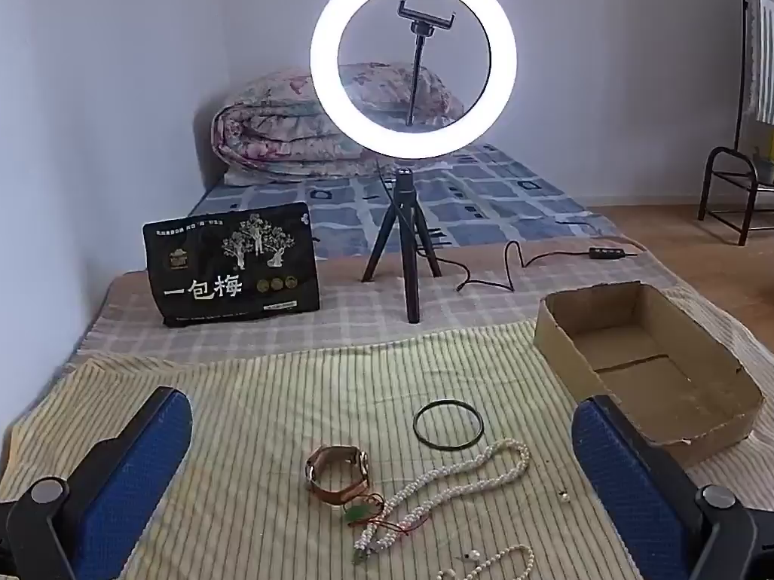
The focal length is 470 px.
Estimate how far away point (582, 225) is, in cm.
95.4
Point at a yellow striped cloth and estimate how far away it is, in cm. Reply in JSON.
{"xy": [240, 579], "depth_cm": 28.3}
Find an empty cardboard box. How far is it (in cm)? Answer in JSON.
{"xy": [647, 368], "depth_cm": 47.5}
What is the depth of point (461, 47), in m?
1.66
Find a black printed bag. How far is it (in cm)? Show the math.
Position in the image: (230, 263)
Opposite edges: (224, 213), (238, 320)
Apparent size = √((238 - 224)² + (320 - 213)²) = 108 px
Physical size ≈ 14.8 cm
Depth = focal length · physical size / apparent size = 470 · 14.8 / 108 = 64.4 cm
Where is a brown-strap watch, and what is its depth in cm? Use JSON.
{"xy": [339, 470], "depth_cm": 39.1}
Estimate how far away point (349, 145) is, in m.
1.32
